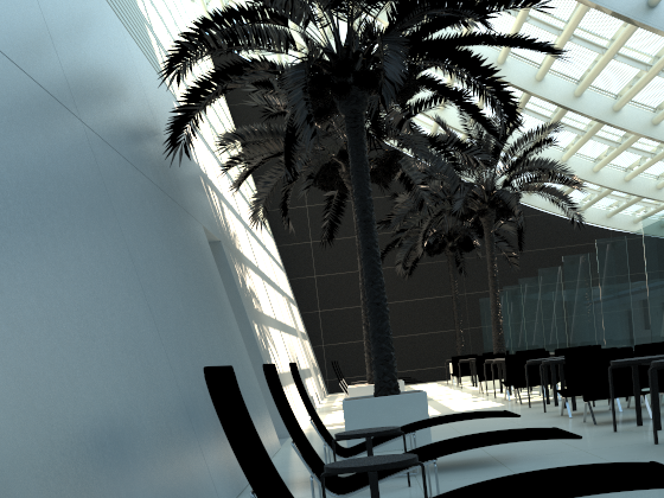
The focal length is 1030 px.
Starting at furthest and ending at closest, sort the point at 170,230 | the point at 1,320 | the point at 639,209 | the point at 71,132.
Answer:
the point at 639,209 > the point at 170,230 > the point at 71,132 > the point at 1,320

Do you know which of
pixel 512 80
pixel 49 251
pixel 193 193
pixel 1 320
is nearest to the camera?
pixel 1 320

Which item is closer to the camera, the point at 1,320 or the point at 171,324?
the point at 1,320

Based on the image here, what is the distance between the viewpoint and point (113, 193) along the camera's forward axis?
28.6ft

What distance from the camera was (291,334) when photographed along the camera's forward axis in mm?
26811

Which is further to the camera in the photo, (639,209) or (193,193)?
(639,209)

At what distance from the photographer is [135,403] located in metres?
6.59

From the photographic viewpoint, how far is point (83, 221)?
7177 mm

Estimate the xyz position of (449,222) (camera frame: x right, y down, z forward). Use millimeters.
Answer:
(3857, -818, 34683)

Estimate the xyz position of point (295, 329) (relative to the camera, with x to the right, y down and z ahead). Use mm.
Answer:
(-1054, 2313, 30300)

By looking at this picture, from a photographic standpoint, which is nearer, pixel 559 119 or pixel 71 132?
pixel 71 132

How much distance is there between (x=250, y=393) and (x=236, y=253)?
19.8 ft

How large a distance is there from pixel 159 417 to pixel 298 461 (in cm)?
505

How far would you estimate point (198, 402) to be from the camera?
8969 millimetres

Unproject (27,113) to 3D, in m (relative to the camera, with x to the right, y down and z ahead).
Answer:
(-1.89, -0.81, 6.78)

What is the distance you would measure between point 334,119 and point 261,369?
4.47 m

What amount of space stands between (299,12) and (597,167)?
65.1 ft

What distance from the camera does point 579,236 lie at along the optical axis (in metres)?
37.4

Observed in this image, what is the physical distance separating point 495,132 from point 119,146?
5.82 m

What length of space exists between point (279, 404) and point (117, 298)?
1403mm

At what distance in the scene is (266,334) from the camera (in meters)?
18.9

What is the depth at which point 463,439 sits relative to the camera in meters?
7.34

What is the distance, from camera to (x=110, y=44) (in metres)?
12.1
